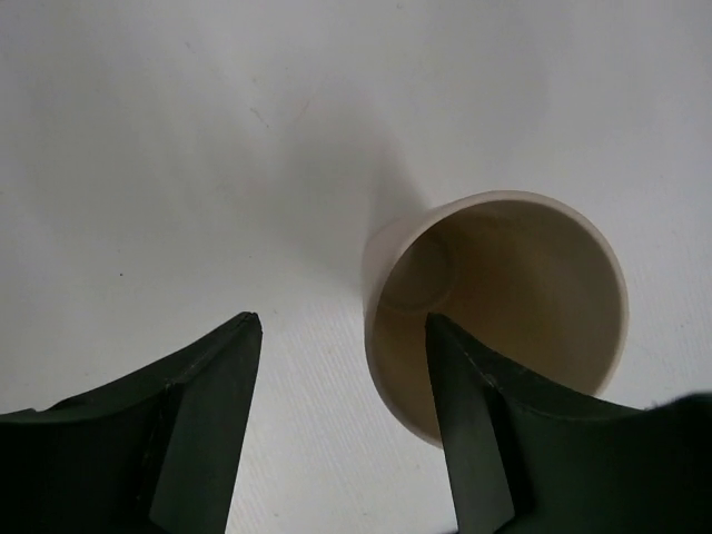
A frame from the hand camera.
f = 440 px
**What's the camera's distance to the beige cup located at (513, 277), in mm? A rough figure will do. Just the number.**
196

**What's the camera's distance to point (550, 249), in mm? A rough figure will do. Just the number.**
162

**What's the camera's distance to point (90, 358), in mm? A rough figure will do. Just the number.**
248

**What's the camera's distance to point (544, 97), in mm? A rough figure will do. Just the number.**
252

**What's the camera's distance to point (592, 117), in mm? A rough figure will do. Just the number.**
257

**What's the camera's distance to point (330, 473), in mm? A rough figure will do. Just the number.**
275

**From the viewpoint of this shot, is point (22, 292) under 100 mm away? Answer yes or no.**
no

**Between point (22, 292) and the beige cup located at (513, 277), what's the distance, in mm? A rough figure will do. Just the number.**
260

